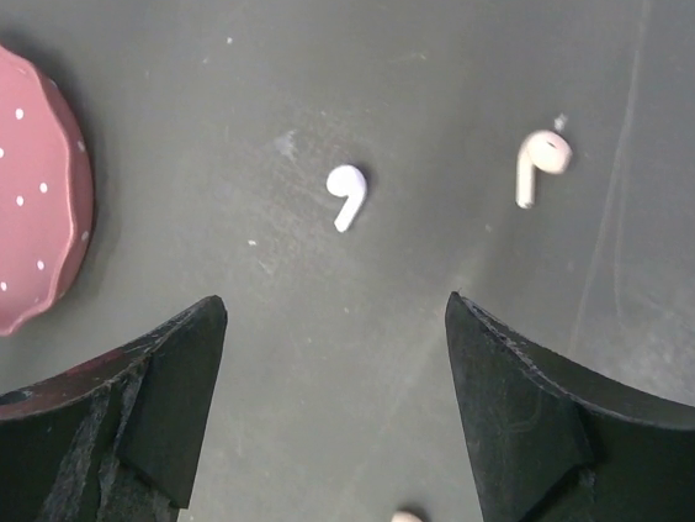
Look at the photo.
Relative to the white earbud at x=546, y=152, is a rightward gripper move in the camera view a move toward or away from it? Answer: toward
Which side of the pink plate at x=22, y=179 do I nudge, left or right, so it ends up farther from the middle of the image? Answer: right
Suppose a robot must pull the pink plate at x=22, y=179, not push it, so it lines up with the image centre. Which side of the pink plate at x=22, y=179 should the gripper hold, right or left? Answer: right
